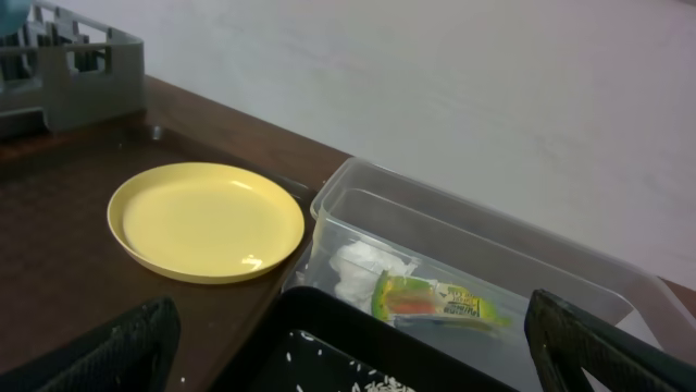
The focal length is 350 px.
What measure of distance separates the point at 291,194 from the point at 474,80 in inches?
12.66

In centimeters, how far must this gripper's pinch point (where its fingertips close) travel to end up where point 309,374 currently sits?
19.1

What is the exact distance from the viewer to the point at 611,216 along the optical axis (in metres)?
0.550

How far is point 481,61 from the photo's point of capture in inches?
20.23

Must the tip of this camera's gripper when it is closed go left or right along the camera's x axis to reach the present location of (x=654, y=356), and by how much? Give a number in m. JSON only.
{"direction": "right", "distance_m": 0.055}

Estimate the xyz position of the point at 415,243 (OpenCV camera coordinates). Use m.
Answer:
(0.077, 0.053, 0.382)

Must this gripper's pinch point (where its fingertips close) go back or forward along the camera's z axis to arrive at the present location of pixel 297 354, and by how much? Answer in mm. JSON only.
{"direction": "forward", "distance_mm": 174}

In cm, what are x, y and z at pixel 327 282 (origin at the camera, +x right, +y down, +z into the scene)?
(-1.6, 8.2, 32.9)

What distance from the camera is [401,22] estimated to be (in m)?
0.522

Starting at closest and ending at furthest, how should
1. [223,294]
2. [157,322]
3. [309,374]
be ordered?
[157,322], [309,374], [223,294]

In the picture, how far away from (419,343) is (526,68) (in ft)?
1.412

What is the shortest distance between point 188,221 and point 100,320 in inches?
4.93

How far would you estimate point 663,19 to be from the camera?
44.0cm

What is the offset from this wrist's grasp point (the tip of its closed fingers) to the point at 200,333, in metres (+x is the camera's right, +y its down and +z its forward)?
(-0.106, 0.068, 0.165)

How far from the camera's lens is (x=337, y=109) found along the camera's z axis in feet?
1.977

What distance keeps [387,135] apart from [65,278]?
46.7 cm

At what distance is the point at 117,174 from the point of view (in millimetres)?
387

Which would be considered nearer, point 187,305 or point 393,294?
point 187,305

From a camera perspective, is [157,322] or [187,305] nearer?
[157,322]

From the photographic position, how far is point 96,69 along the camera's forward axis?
18.23 inches

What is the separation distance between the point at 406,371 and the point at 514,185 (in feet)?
1.342

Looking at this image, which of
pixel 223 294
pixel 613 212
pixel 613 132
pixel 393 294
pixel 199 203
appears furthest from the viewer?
pixel 613 212

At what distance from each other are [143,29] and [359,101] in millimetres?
426

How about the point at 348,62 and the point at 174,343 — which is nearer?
the point at 174,343

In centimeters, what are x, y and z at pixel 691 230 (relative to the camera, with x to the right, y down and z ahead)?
(52.2, 5.4, 52.8)

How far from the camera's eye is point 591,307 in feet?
1.153

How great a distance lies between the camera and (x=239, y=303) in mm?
292
